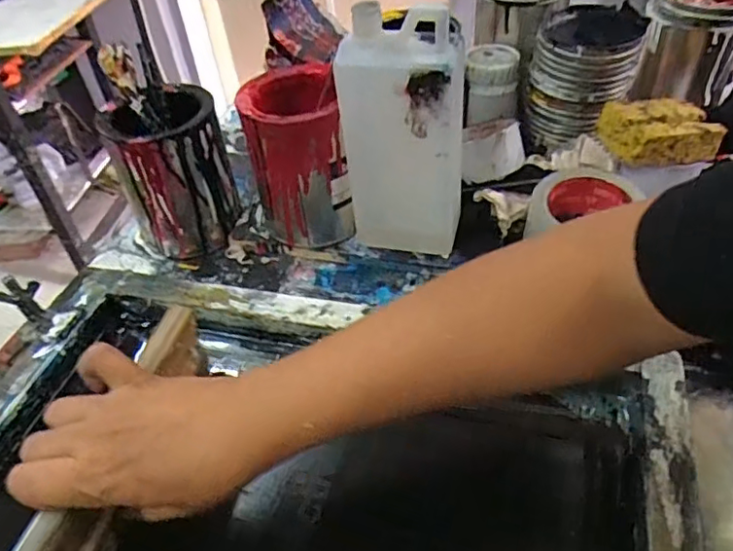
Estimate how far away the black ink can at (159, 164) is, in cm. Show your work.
Edges: (162, 86), (227, 242)
Actual size: about 17.3 cm
Apparent size = sqrt((227 - 162)^2 + (242 - 86)^2) = 169 px
Focal length: about 580 px
Distance = focal length * actual size / apparent size = 580 * 17.3 / 169 = 59.4 cm
